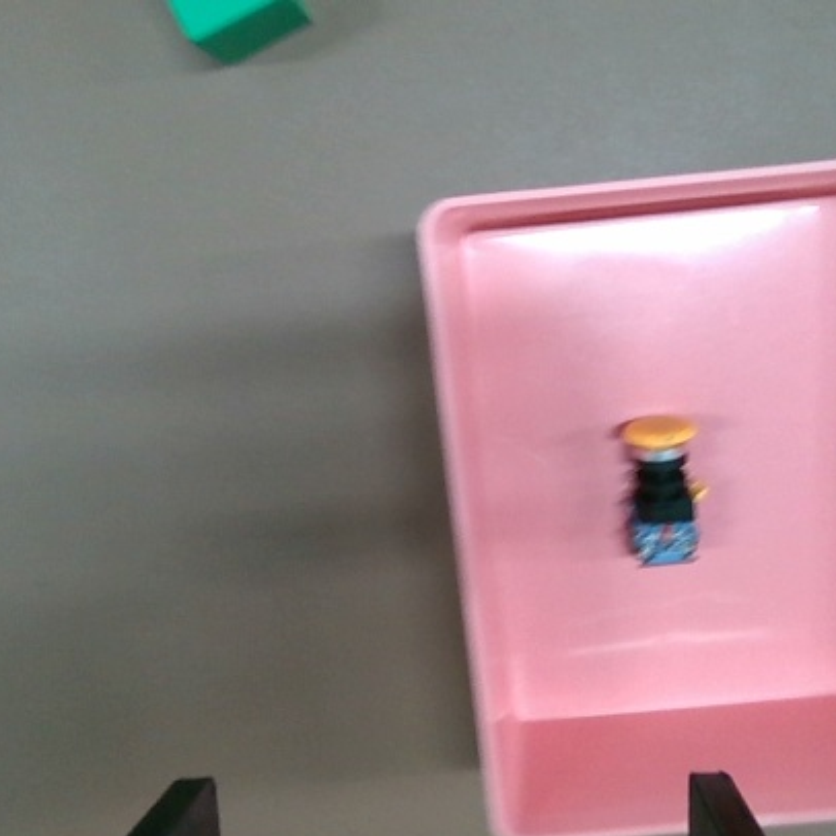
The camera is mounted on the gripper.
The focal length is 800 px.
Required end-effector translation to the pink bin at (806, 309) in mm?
176 millimeters to the right; 130 millimeters up; 284 millimeters forward.
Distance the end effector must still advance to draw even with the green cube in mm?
232 millimeters.
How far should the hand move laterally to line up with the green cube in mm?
111 millimeters to the left.
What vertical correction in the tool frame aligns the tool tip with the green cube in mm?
250 millimeters up.
